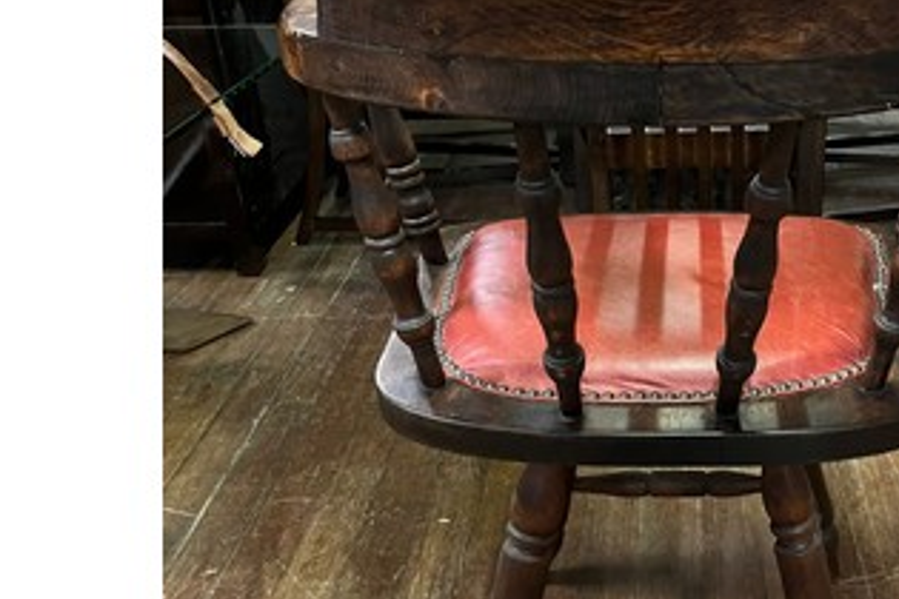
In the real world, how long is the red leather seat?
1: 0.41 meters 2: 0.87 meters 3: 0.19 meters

1

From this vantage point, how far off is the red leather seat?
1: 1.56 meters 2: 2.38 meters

1

